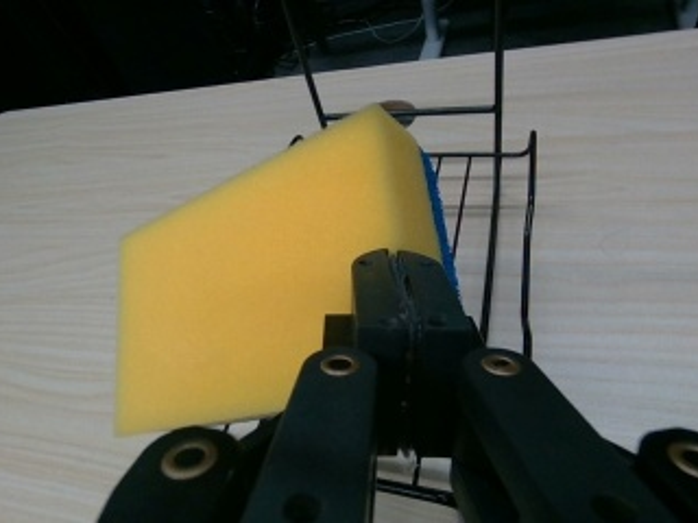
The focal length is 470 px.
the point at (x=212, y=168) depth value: 0.42 m
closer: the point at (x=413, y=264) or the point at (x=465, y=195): the point at (x=413, y=264)
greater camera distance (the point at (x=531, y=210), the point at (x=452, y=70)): the point at (x=452, y=70)
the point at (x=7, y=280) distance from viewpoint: 0.39 m
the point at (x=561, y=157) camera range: 0.32 m
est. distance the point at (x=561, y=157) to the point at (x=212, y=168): 0.28 m
